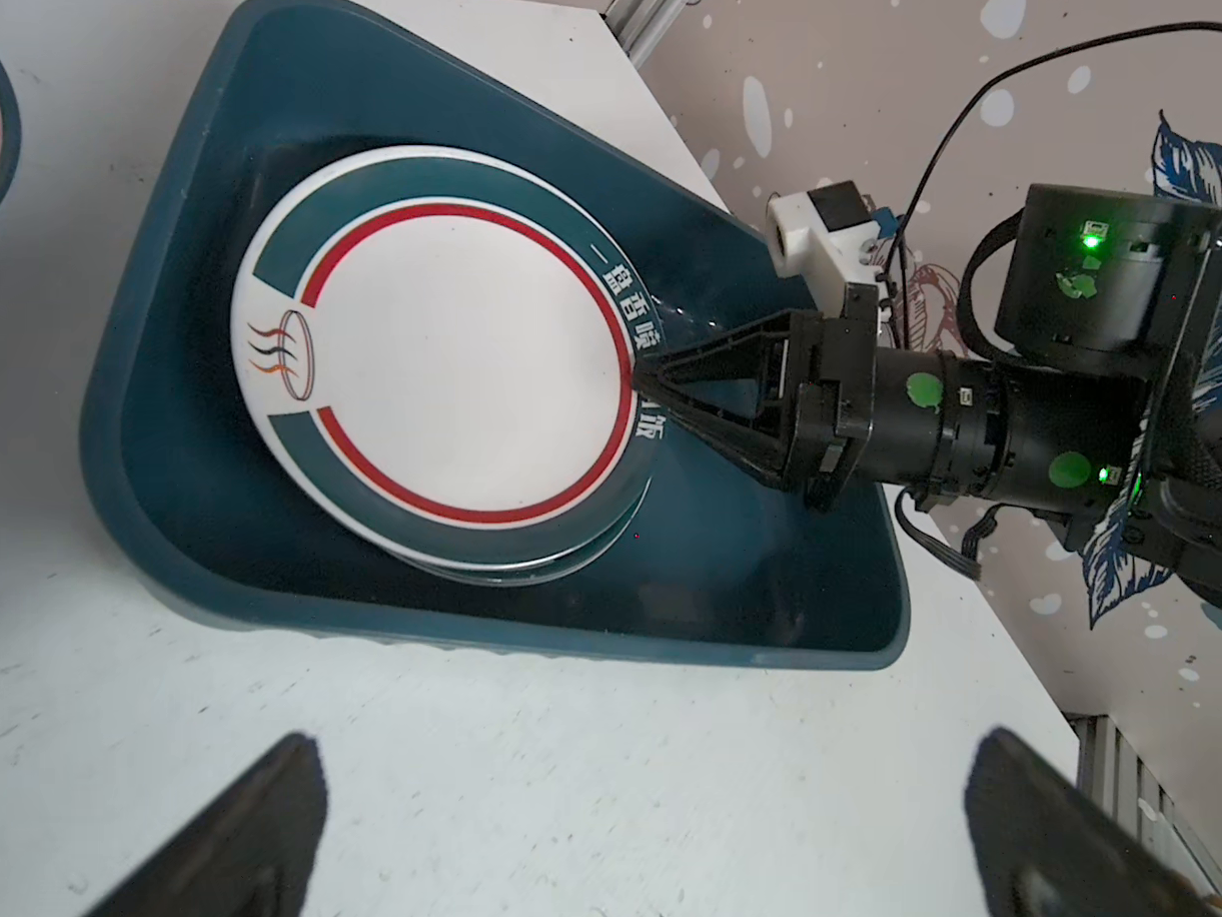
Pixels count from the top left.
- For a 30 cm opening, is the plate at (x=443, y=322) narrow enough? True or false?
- true
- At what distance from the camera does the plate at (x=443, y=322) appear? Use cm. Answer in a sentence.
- It's 30.3 cm away.
